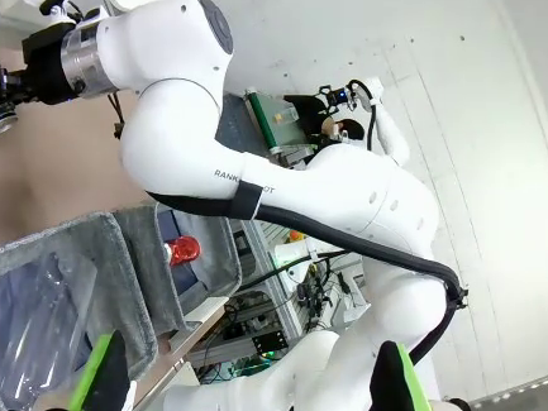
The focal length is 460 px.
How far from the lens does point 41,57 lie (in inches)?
18.18

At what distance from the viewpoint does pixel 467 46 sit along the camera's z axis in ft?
10.023

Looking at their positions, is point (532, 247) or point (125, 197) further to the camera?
point (532, 247)

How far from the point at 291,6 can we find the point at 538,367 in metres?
3.556

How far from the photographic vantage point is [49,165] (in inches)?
25.28

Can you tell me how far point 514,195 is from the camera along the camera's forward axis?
10.393 feet

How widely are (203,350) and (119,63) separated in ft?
6.444

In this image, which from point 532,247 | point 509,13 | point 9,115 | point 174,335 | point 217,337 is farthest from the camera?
point 532,247

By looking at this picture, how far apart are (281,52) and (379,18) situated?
30.50 inches

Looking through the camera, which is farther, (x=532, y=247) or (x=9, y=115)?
(x=532, y=247)

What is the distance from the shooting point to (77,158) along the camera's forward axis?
71.3 cm

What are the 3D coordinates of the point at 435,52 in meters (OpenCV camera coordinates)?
(1.200, -1.122, 3.111)

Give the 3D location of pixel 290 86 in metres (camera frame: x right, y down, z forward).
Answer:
(0.136, -0.900, 3.405)

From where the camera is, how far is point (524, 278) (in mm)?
3246

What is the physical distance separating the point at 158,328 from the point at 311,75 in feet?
9.603

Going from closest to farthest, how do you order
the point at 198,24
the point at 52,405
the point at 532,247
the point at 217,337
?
the point at 198,24 < the point at 52,405 < the point at 217,337 < the point at 532,247

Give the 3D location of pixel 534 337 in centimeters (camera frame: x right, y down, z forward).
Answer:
(220.9, 104.2, 330.9)

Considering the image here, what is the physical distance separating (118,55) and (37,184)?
27.1 centimetres

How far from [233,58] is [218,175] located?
322.1cm

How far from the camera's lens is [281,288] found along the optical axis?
1954 mm

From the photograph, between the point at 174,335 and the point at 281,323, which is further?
the point at 281,323

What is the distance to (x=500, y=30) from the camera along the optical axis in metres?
2.980

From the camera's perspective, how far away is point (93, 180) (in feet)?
2.410
